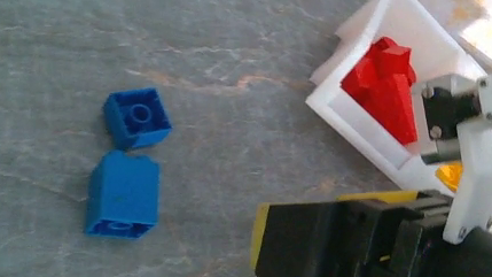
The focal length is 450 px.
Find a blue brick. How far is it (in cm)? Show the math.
Position in the image: (125, 182)
Edges: (120, 236), (127, 155)
Size in the image = sqrt((127 - 120)^2 + (236 - 155)^2) = 81 px
Physical size ≈ 4.9 cm
Distance = focal length * physical size / size in the image = 450 * 4.9 / 81 = 27.2 cm
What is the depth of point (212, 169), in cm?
32.8
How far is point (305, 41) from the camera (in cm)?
46.1
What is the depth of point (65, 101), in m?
0.283
